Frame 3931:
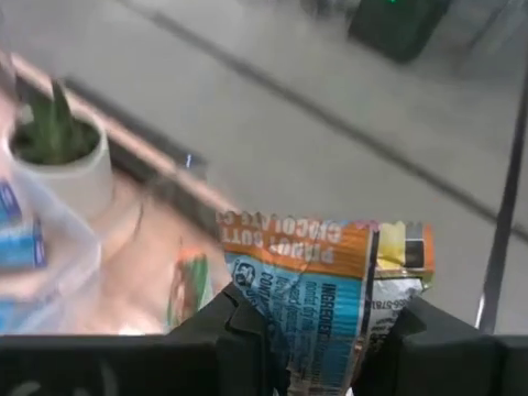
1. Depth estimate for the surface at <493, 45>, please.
About 2.54 m
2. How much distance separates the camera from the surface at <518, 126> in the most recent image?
About 2.25 m
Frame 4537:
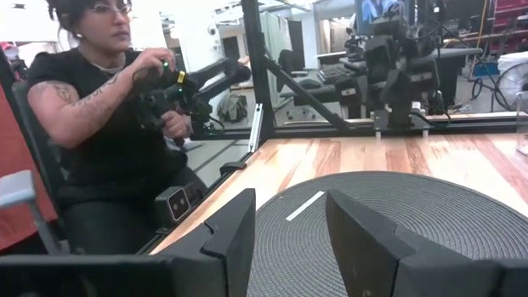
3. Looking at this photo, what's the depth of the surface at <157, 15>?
About 4.30 m
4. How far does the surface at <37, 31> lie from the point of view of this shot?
About 3.41 m
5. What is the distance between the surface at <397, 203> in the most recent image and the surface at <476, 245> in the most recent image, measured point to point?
About 0.12 m
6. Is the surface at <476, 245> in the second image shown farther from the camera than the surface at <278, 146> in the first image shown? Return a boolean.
False
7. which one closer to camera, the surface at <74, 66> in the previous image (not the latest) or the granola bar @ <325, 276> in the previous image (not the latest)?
The granola bar @ <325, 276> in the previous image (not the latest)
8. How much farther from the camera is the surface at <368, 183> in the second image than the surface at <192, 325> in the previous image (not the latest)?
0.43 m
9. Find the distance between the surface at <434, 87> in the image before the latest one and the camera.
About 2.28 m
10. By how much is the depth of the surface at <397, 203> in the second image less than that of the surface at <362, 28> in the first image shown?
1.88 m
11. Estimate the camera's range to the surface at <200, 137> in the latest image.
About 0.94 m
